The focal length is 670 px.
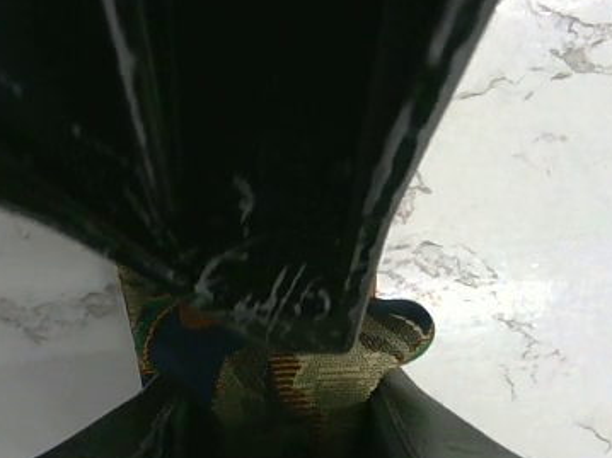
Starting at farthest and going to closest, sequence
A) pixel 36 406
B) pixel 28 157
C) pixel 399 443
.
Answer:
pixel 36 406 > pixel 399 443 > pixel 28 157

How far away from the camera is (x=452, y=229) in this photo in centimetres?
16.5

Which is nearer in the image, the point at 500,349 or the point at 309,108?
the point at 309,108

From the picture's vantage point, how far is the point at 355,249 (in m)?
0.075

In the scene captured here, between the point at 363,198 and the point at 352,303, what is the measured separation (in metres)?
0.018

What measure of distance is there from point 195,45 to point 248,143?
0.037ft

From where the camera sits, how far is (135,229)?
7.1 centimetres

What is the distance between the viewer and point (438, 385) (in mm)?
172

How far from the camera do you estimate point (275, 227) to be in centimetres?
7.3

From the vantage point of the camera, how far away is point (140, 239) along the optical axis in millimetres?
72

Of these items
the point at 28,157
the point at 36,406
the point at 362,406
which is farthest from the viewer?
the point at 36,406

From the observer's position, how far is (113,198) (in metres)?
0.068

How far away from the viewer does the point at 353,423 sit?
0.353 ft

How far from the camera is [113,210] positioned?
0.226 feet

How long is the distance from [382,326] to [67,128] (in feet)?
0.232

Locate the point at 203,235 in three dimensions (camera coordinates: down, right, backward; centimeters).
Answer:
(0.1, -1.1, -7.4)

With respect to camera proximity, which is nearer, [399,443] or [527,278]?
[399,443]

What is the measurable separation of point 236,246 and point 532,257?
0.114m

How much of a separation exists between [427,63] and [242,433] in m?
0.074

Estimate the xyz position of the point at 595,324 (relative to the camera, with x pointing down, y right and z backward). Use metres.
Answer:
(0.025, 0.076, -0.175)

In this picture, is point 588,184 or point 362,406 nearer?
point 362,406

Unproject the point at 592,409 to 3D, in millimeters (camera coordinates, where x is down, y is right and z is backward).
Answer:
(49, 77, -180)

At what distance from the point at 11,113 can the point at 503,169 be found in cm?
12.9
